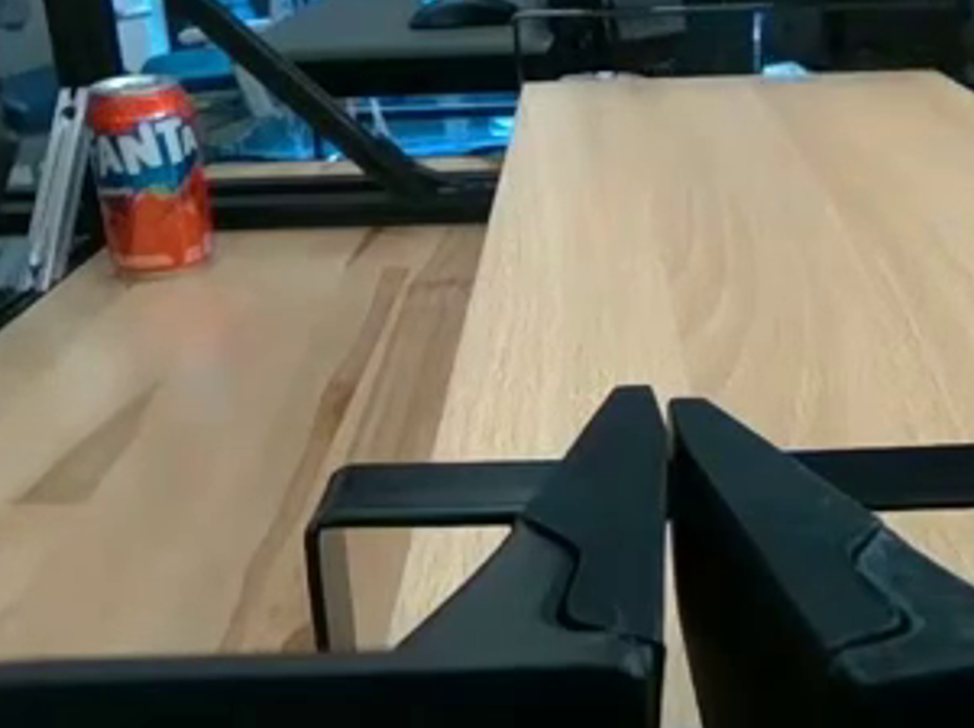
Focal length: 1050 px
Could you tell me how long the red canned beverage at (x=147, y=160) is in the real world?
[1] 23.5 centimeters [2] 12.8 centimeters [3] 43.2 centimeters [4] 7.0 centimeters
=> [2] 12.8 centimeters
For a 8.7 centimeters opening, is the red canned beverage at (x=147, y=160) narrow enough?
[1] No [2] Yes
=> [2] Yes
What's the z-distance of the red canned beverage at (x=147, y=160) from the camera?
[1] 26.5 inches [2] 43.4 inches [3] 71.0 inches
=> [1] 26.5 inches
